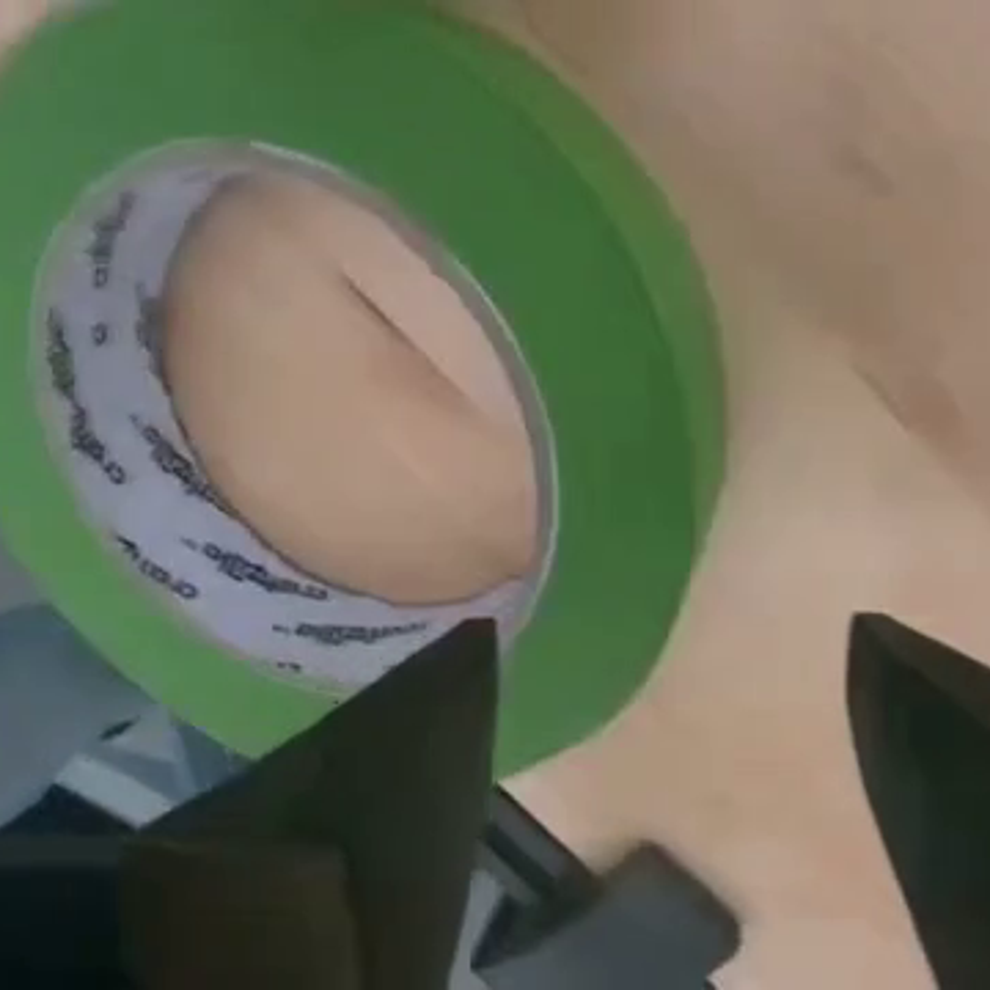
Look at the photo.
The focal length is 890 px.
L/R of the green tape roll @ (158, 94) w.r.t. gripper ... Left
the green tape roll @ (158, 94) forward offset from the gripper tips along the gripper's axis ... 0.025 metres
